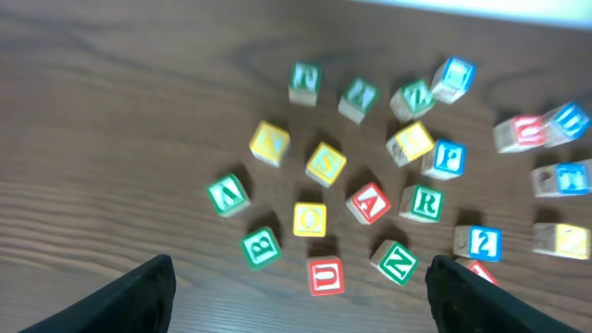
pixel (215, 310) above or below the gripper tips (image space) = Below.
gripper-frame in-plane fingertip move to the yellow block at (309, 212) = Right by 11 millimeters, down by 91 millimeters.
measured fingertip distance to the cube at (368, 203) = 204 millimeters.
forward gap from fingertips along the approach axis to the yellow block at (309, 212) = 165 millimeters.
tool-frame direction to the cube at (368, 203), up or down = Down.
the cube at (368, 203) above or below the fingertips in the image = Above.
